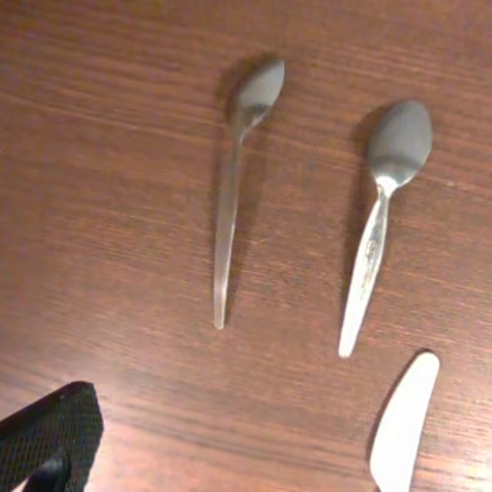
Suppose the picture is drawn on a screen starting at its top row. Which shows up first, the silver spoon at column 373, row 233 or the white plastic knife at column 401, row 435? The silver spoon.
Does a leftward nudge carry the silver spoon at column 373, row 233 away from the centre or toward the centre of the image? Toward the centre.
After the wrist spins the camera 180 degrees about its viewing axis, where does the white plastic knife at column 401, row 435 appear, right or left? Left.
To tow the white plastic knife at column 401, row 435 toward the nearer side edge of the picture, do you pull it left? No.
